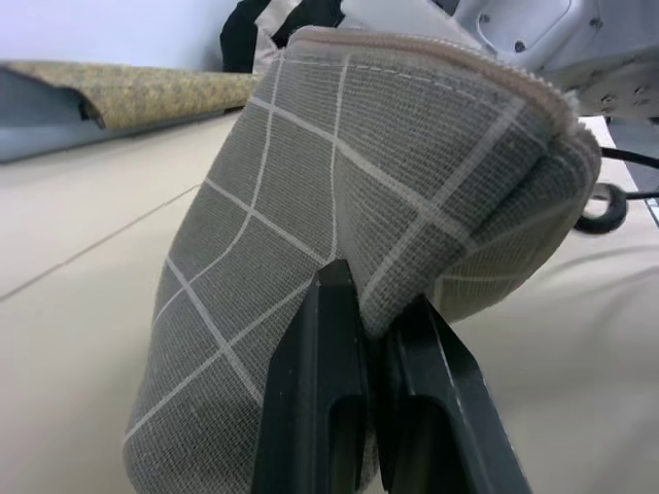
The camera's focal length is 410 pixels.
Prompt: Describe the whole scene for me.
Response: A dark two-fingered gripper is pinching a folded piece of grey cloth with pale crossing lines above a cream-coloured surface. Behind it are a speckled tan strip of material, something black and white, and some pale equipment with screws. Black cables or a looped dark part show at the right.

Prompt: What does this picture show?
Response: It shows a close view of a black gripper holding a grey checked fabric item over a pale surface.

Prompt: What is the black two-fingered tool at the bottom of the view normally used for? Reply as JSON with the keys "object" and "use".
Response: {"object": "gripper", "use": "grasping and holding objects"}

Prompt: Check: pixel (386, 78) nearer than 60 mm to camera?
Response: no

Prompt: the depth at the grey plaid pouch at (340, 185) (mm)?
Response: 93

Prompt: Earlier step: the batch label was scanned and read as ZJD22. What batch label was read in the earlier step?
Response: ZJD22

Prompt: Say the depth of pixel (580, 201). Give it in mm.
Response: 70

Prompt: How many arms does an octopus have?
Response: An octopus has eight arms.

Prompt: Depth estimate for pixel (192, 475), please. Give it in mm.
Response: 84

